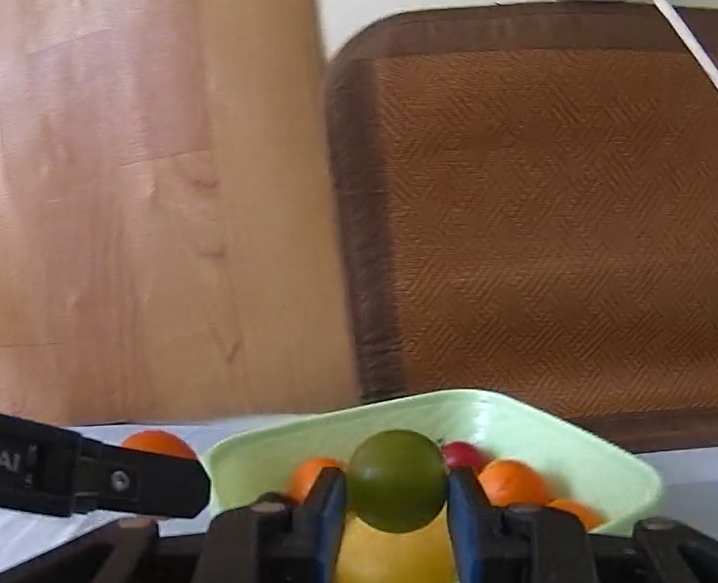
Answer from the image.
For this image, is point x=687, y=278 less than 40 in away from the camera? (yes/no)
yes
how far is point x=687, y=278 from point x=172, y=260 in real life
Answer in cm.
It comes to 40.2 cm.
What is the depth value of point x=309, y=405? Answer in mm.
The depth is 494 mm.
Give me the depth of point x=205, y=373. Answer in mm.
Estimated at 501 mm.
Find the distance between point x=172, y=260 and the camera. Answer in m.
Somewhere near 0.484 m.
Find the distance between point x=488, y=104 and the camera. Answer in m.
0.402 m or so.
